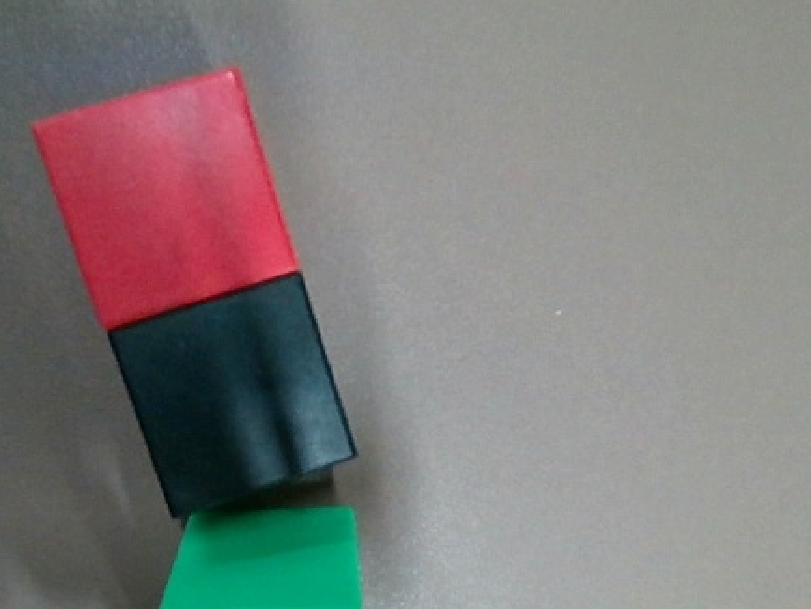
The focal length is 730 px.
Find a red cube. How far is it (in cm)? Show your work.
Position in the image: (167, 195)
Edge pixels: (133, 93), (198, 302)
Apparent span = sqrt((198 - 133)^2 + (302 - 93)^2) = 219 px
Actual span ≈ 3.4 cm
Depth = focal length * actual span / apparent span = 730 * 3.4 / 219 = 11.3 cm
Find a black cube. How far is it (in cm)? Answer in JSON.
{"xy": [234, 389], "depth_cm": 11.9}
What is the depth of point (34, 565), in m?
0.16
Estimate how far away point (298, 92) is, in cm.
15.2
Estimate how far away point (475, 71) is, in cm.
15.7
